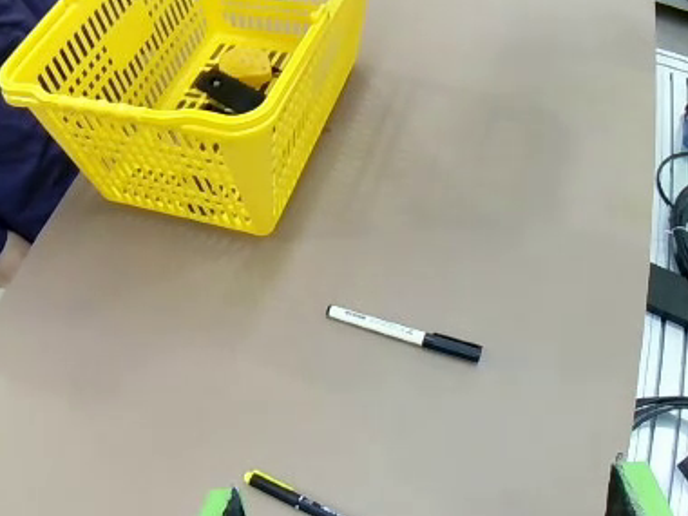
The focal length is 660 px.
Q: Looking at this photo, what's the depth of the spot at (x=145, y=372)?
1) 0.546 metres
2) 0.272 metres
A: 1)
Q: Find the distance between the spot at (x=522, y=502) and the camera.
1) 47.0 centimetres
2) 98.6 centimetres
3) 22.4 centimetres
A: 1)
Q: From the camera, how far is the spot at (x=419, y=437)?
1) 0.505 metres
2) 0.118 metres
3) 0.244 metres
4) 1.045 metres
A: 1)
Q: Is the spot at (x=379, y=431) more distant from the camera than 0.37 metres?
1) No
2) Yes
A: 2)
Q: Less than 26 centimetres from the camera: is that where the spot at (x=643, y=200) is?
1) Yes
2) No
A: 2)
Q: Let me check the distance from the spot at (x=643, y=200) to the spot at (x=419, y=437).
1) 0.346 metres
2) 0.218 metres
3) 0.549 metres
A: 1)
